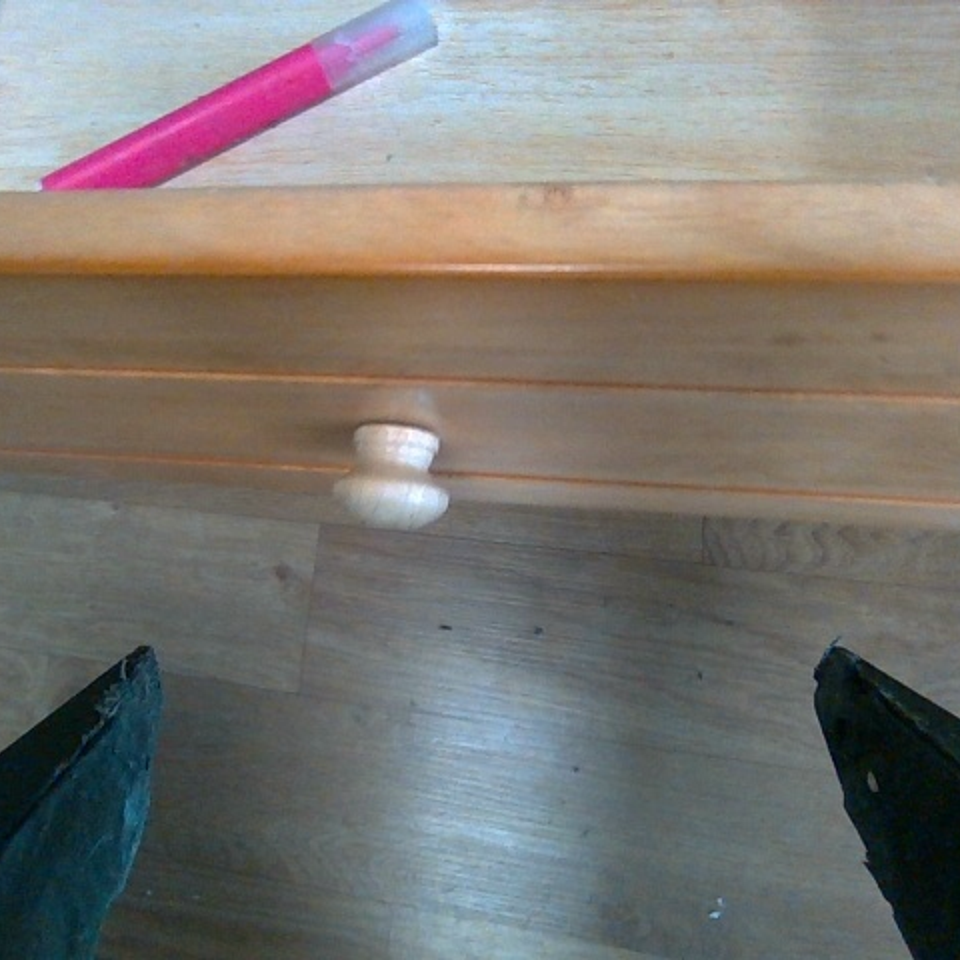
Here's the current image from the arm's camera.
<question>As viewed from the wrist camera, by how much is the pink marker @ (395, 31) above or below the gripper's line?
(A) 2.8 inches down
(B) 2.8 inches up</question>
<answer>(B)</answer>
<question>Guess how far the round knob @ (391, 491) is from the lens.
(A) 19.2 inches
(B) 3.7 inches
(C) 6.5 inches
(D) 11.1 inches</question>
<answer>(C)</answer>
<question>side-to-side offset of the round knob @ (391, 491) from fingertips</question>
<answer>0.4 inches left.</answer>
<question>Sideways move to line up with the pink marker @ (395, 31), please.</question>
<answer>0.5 inches left.</answer>
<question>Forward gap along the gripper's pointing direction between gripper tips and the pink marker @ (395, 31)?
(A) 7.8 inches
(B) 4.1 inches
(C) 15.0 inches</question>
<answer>(A)</answer>
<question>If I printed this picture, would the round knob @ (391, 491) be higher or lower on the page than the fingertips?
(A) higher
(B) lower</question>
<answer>(A)</answer>
